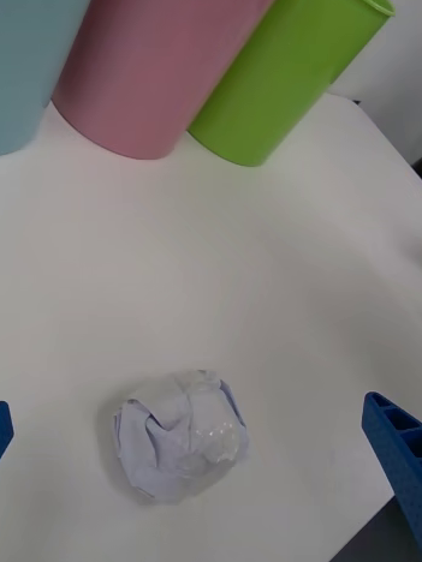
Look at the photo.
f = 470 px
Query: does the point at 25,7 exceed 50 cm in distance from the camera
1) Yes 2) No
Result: 2) No
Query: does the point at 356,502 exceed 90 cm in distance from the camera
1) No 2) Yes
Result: 1) No
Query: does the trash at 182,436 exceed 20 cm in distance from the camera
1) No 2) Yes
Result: 2) Yes
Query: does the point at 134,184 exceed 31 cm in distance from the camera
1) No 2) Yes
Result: 2) Yes
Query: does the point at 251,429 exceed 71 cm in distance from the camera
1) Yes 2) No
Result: 2) No
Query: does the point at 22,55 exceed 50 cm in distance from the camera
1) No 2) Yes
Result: 1) No
